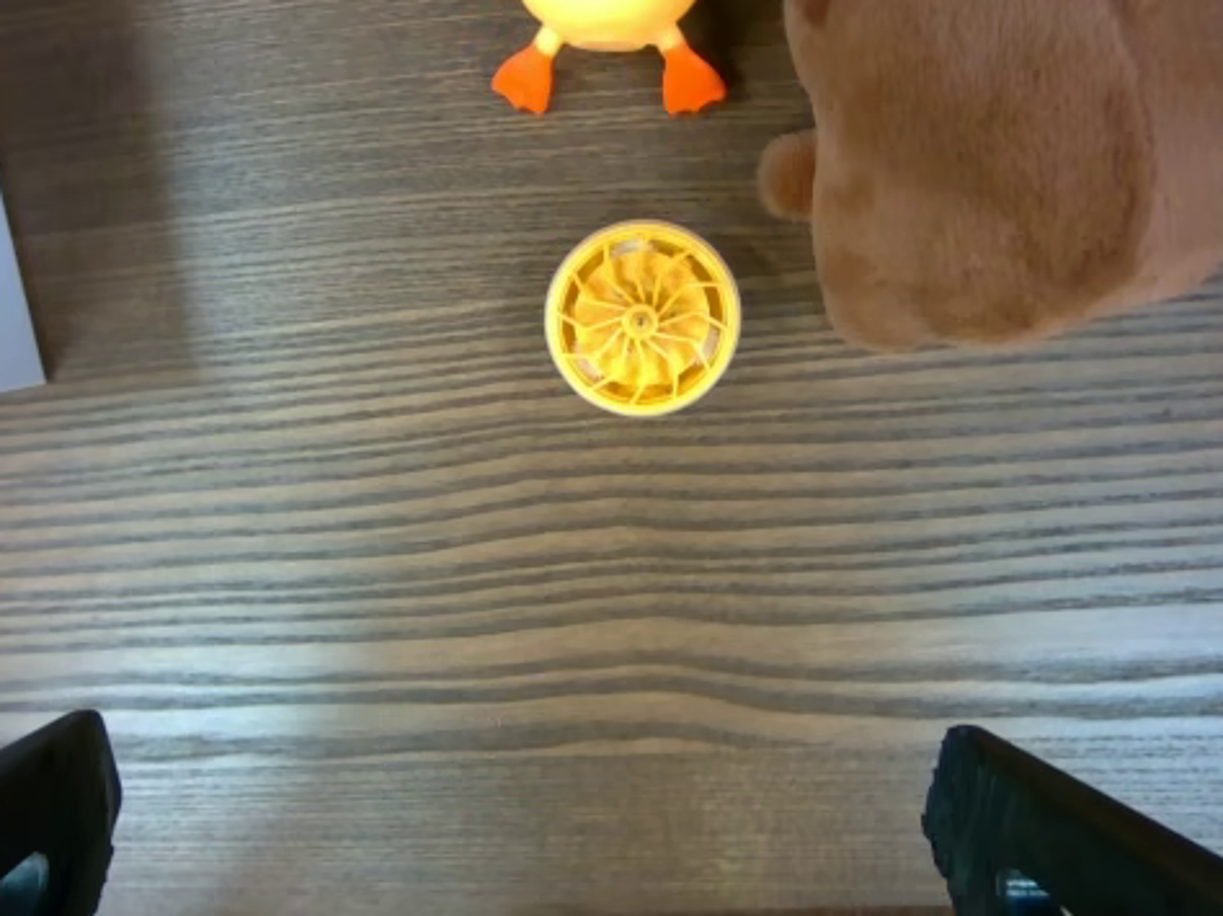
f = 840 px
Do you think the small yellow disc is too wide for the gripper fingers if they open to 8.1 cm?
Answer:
No
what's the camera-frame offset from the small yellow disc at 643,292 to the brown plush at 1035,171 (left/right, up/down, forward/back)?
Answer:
6.5 cm to the right, 1.1 cm up, 6.4 cm back
